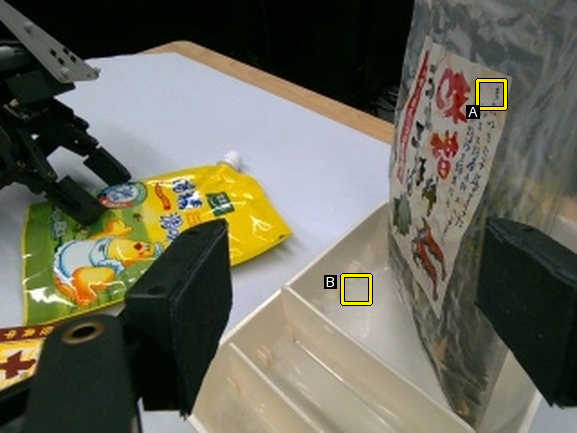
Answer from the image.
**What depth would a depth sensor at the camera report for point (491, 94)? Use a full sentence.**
The depth of point (491, 94) is 147 millimetres.

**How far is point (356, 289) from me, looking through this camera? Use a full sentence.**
Point (356, 289) lies at roughly 308 millimetres from the camera.

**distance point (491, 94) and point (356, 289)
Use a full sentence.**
The distance from point (491, 94) to point (356, 289) is 194 millimetres.

